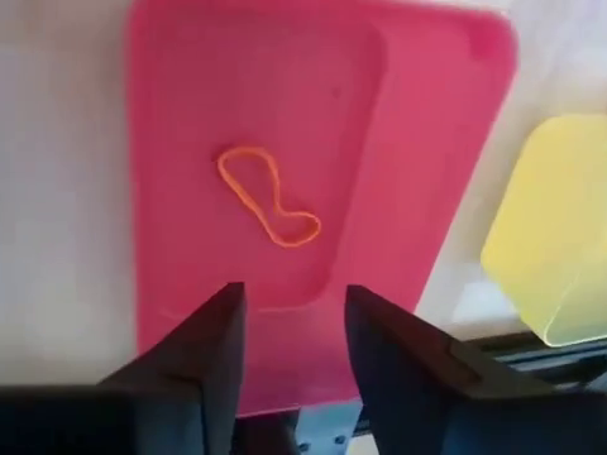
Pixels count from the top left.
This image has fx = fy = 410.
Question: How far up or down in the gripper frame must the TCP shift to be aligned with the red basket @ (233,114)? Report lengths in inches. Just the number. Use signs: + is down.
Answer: -1.5

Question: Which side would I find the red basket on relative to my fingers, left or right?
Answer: left

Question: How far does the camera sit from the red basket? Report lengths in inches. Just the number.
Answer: 7.4

